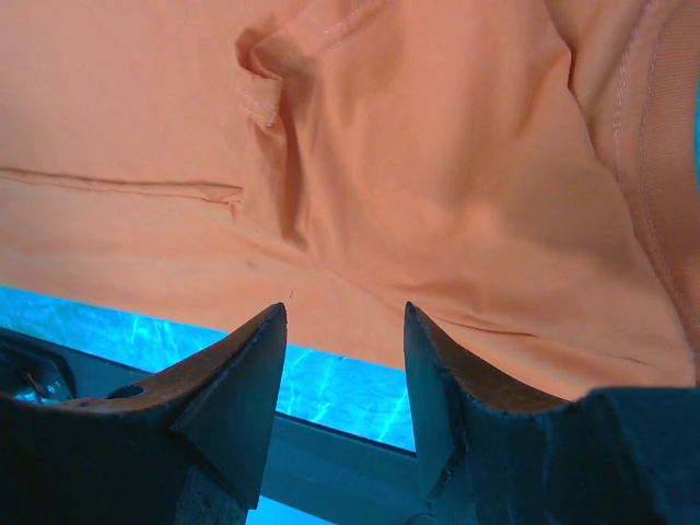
please estimate depth for point (615, 291)
I need it in m. Roughly is fine. Tell me briefly.
=> 0.18 metres or so.
How do point (271, 158) and point (221, 454) compare, which is closer to the camera? Answer in a sentence.
=> That's point (221, 454).
Please tell me the depth of point (596, 346) as seen from the camera. I need it in m. Roughly is fine. Tell me briefly.
=> 0.20 metres, roughly.
What distance is point (504, 184) from the camera at? I need it in m. Roughly is fine. Answer in a sentence.
=> Its depth is about 0.18 metres.
For this image, determine the depth of point (327, 413). I need it in m. Roughly is fine. Tell me briefly.
=> 0.31 metres or so.
Find the distance between point (24, 125) and the camera. I need it in m. Roughly is fine. Answer in a sentence.
=> It's roughly 0.30 metres from the lens.
